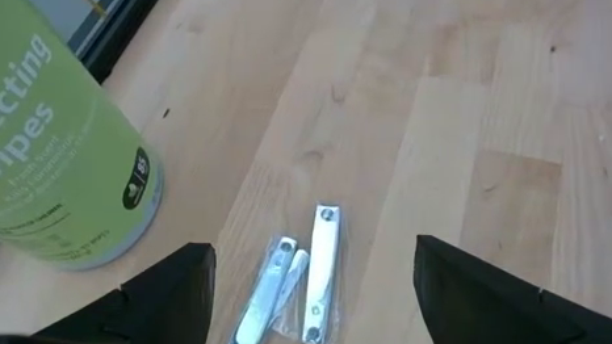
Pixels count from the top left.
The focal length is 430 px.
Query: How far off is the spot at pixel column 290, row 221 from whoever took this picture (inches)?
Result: 10.7 inches
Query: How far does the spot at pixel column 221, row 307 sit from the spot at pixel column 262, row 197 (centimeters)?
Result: 7.5 centimeters
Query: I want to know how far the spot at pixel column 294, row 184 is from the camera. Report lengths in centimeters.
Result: 28.5 centimeters
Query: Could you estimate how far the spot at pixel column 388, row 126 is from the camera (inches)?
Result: 11.7 inches
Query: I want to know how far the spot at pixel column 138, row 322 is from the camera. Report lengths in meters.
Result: 0.061 meters
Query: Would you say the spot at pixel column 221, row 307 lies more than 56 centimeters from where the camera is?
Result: Nope
